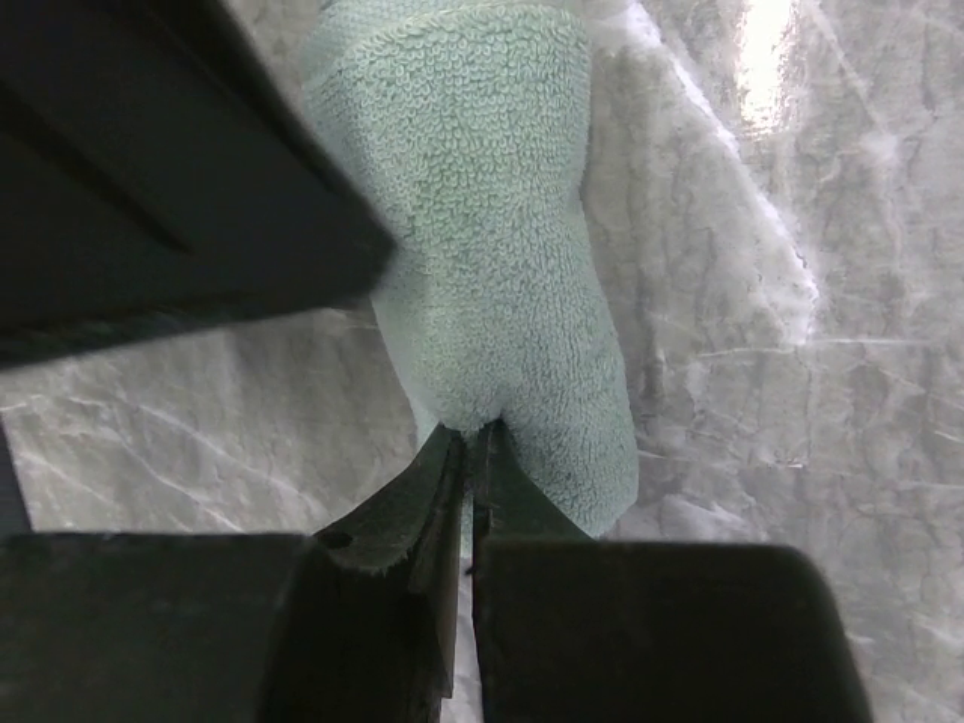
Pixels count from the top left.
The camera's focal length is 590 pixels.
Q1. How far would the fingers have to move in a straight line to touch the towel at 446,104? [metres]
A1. 0.076m

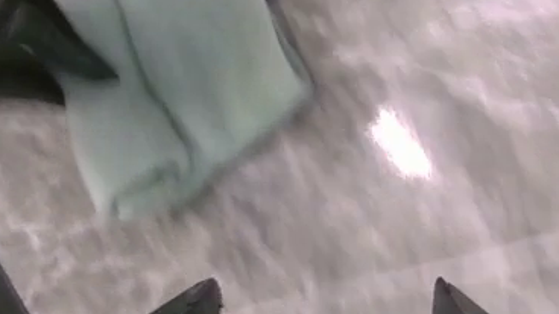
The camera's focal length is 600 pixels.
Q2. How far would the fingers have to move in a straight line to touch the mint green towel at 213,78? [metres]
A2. 0.211m

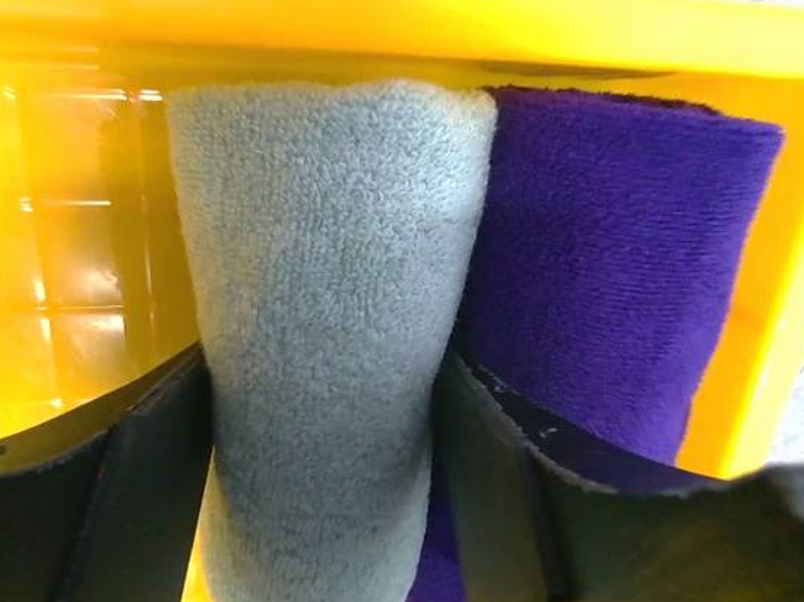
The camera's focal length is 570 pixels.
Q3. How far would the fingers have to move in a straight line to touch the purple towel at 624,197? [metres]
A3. 0.080m

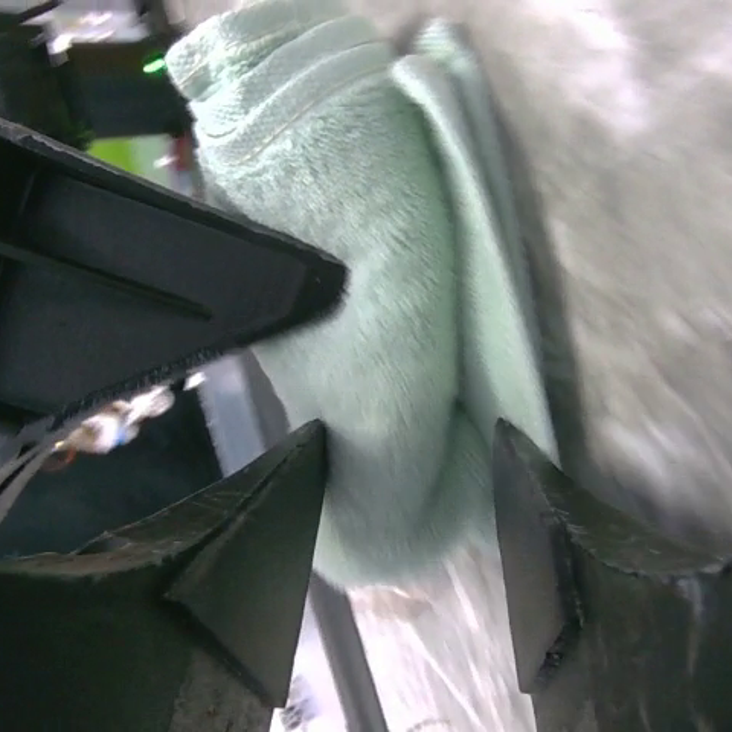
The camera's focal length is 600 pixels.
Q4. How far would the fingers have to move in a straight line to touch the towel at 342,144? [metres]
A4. 0.070m

